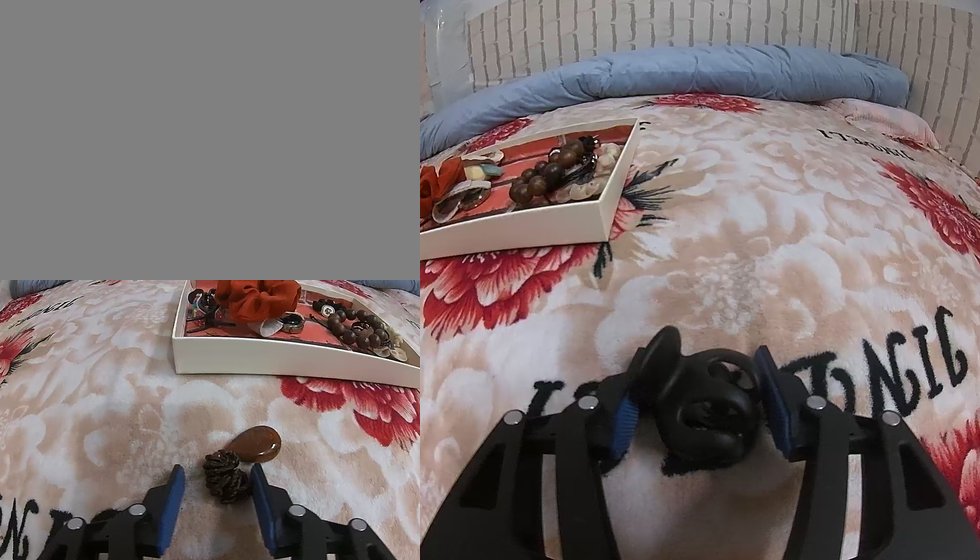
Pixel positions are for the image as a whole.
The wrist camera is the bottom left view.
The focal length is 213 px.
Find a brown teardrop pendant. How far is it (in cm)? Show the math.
Pixel: (256, 446)
Opposite edges: (243, 431), (266, 461)
Apparent size = √((266 - 243)² + (461 - 431)²) = 38 px
True size ≈ 2.4 cm
Distance = focal length × true size / apparent size = 213 × 2.4 / 38 = 13.5 cm
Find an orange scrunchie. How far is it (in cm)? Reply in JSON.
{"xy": [256, 292], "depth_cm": 17.4}
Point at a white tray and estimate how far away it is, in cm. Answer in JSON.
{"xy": [285, 361], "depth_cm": 16.3}
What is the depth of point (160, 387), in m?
0.163
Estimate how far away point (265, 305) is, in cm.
17.1
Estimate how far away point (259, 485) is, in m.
0.097
